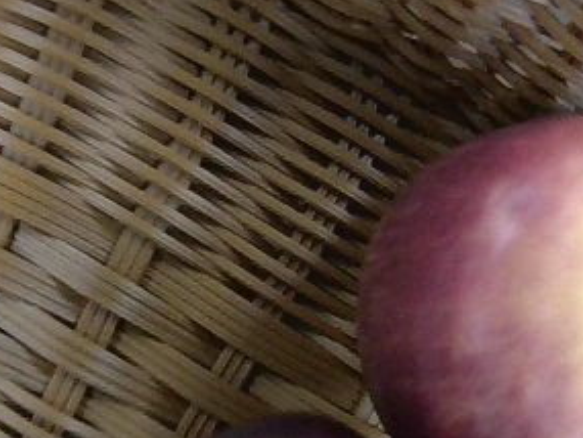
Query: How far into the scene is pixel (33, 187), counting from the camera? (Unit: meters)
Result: 0.211m.
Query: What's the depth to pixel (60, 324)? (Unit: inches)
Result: 8.3in.
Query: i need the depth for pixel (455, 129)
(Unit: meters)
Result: 0.217m.
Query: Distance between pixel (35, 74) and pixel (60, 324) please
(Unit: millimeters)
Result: 55mm.
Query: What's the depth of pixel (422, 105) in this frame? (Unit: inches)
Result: 8.6in.
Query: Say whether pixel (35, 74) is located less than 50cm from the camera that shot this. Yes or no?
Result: Yes.
